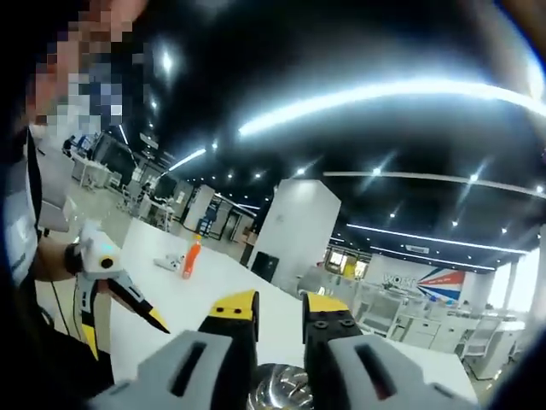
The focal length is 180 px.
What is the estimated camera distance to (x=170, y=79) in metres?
2.257

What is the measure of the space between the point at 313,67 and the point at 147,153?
22.875ft

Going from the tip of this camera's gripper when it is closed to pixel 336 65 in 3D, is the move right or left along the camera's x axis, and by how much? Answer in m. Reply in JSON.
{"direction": "right", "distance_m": 0.591}

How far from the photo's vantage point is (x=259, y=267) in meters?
3.021

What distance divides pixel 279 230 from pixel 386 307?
7.935 ft

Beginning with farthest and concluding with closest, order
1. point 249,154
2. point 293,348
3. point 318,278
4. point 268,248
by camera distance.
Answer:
point 249,154 > point 268,248 > point 318,278 > point 293,348

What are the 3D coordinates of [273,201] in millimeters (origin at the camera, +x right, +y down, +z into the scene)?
(-168, -114, 4015)

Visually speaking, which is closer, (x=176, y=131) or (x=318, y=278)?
(x=318, y=278)

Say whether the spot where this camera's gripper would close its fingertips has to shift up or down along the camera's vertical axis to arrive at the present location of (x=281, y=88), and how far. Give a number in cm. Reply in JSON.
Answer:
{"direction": "up", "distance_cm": 162.8}

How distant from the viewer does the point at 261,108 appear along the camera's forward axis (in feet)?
8.228

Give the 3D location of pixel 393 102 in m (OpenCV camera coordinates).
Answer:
(1.337, -1.226, 1.565)

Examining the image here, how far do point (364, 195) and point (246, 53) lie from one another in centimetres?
344.9

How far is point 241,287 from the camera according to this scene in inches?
40.76

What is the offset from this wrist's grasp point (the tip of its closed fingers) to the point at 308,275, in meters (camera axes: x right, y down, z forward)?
(0.400, 0.982, 2.416)

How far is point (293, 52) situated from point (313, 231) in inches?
118.24

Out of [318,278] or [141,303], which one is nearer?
[141,303]

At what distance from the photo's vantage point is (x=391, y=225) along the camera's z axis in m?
4.289

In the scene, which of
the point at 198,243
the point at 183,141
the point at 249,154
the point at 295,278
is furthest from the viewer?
the point at 183,141

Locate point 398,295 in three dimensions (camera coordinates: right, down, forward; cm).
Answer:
(145.1, 109.4, 166.9)

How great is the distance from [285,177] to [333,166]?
1337mm

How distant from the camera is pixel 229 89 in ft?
7.531

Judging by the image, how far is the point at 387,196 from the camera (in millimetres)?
3266

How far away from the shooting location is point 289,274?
301.8cm

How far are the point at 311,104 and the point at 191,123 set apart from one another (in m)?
2.950

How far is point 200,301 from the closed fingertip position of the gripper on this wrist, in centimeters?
66.3

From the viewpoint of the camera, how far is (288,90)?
2.036 m

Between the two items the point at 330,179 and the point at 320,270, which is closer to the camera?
the point at 320,270
